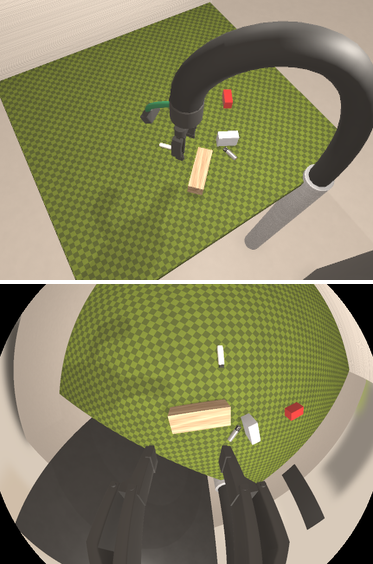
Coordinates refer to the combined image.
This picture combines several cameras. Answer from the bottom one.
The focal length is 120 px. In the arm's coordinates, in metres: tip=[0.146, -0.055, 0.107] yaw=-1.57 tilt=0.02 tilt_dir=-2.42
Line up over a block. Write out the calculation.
Block: at (199, 416)
Spot straight below the gripper: (186, 394)
Gap right in the picture ≈ 0.026 m
Gap up in the picture ≈ -0.032 m
Picture right, in the arm's axes = (cos(yaw), sin(yaw)) = (cos(-1.57), sin(-1.57)) = (0.001, -1.000)
Picture up, in the arm's axes = (-sin(yaw), cos(yaw)) = (1.000, 0.001)
Move = gap right × picture right + gap up × picture up = 0.026 × (0.001, -1.000) + (-0.032) × (1.000, 0.001) = (-0.032, -0.026) m
Target = tip + move = (0.146, -0.055) + (-0.032, -0.026) = (0.114, -0.081) m
Length of the move = √((-0.032)² + (-0.026)²) = 0.041 m
Lined up to begin with (within 0.02 m)? 0.041 ≥ 0.02, so no
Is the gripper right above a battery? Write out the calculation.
Battery: at (234, 433)
Spot straight below the gripper: (186, 394)
Gap right in the picture ≈ 0.128 m
Gap up in the picture ≈ -0.100 m
Picture right, in the arm's axes = (cos(yaw), sin(yaw)) = (cos(-1.57), sin(-1.57)) = (0.001, -1.000)
Picture up, in the arm's axes = (-sin(yaw), cos(yaw)) = (1.000, 0.001)
Move = gap right × picture right + gap up × picture up = 0.128 × (0.001, -1.000) + (-0.100) × (1.000, 0.001) = (-0.100, -0.128) m
Target = tip + move = (0.146, -0.055) + (-0.100, -0.128) = (0.046, -0.183) m
Length of the move = √((-0.100)² + (-0.128)²) = 0.162 m
Lined up (within 0.02 m)? 0.162 ≥ 0.02, so no
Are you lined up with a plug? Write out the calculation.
Plug: at (220, 356)
Spot straight below the gripper: (186, 394)
Gap right in the picture ≈ 0.070 m
Gap up in the picture ≈ 0.088 m
Picture right, in the arm's axes = (cos(yaw), sin(yaw)) = (cos(-1.57), sin(-1.57)) = (0.001, -1.000)
Picture up, in the arm's axes = (-sin(yaw), cos(yaw)) = (1.000, 0.001)
Move = gap right × picture right + gap up × picture up = 0.070 × (0.001, -1.000) + 0.088 × (1.000, 0.001) = (0.088, -0.070) m
Target = tip + move = (0.146, -0.055) + (0.088, -0.070) = (0.234, -0.125) m
Length of the move = √(0.088² + (-0.070)²) = 0.112 m
Lined up (within 0.02 m)? 0.112 ≥ 0.02, so no
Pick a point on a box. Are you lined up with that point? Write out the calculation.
Box: at (251, 428)
Spot straight below the gripper: (186, 394)
Gap right in the picture ≈ 0.151 m
Gap up in the picture ≈ -0.061 m
Picture right, in the arm's axes = (cos(yaw), sin(yaw)) = (cos(-1.57), sin(-1.57)) = (0.001, -1.000)
Picture up, in the arm's axes = (-sin(yaw), cos(yaw)) = (1.000, 0.001)
Move = gap right × picture right + gap up × picture up = 0.151 × (0.001, -1.000) + (-0.061) × (1.000, 0.001) = (-0.061, -0.151) m
Target = tip + move = (0.146, -0.055) + (-0.061, -0.151) = (0.085, -0.206) m
Length of the move = √((-0.061)² + (-0.151)²) = 0.163 m
Lined up (within 0.02 m)? 0.163 ≥ 0.02, so no
